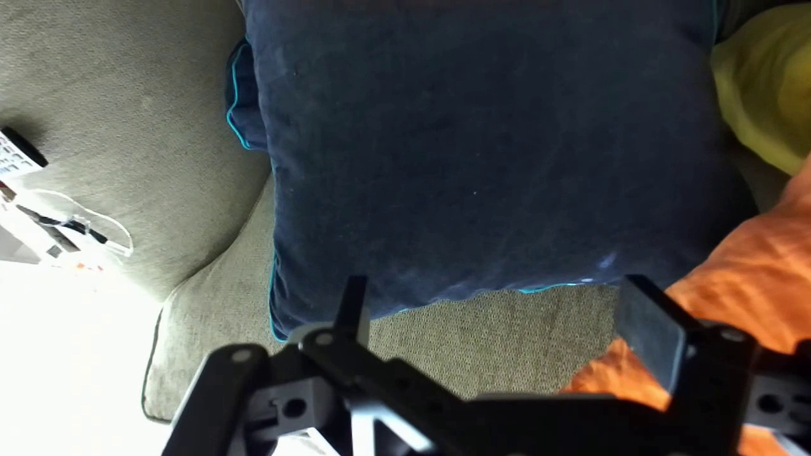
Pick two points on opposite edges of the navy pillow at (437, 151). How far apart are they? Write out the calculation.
True size ≈ 34.7 cm
Endpoints: (273, 168), (722, 124)
Size in pixels = sqrt((722 - 273)^2 + (168 - 124)^2) = 451 px
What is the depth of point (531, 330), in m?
0.50
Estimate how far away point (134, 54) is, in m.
0.52
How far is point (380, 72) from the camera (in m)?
0.34
